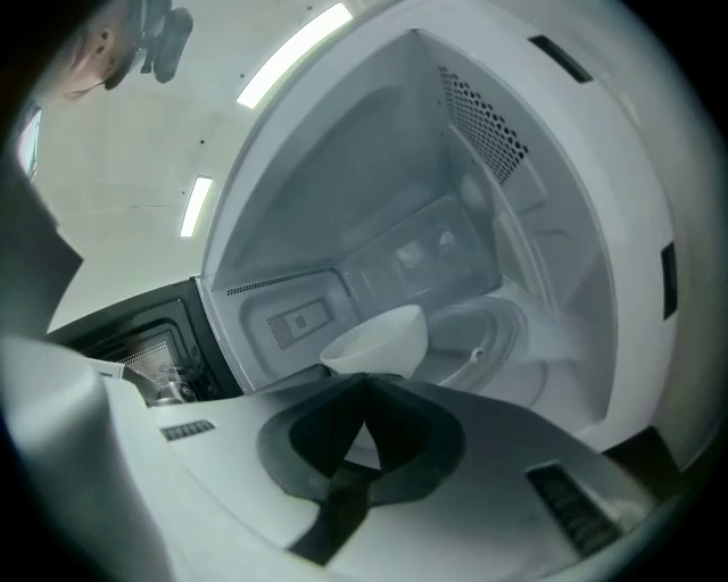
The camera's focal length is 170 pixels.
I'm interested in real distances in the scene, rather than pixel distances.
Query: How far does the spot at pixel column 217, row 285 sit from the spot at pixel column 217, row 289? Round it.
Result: A string stretched from the spot at pixel column 217, row 289 to the spot at pixel column 217, row 285 would measure 1cm.
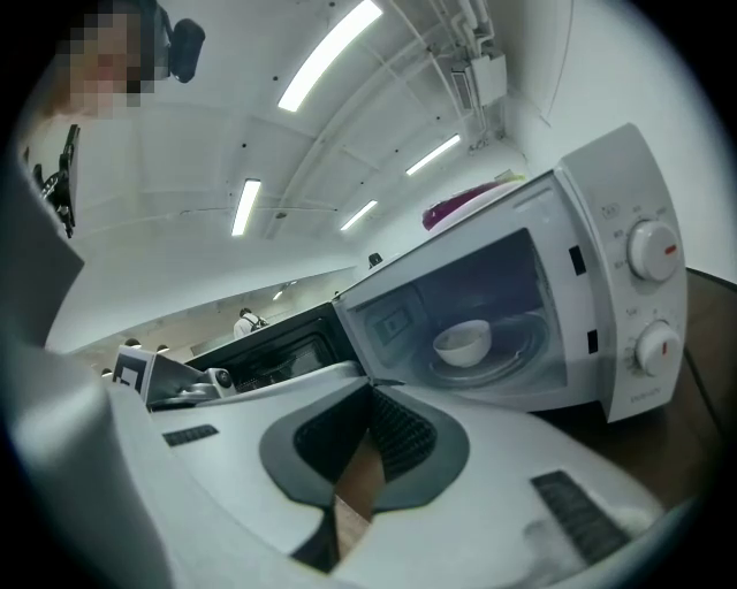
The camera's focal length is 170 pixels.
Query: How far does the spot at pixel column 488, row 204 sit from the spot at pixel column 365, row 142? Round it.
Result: A string stretched from the spot at pixel column 365, row 142 to the spot at pixel column 488, row 204 would measure 350cm.
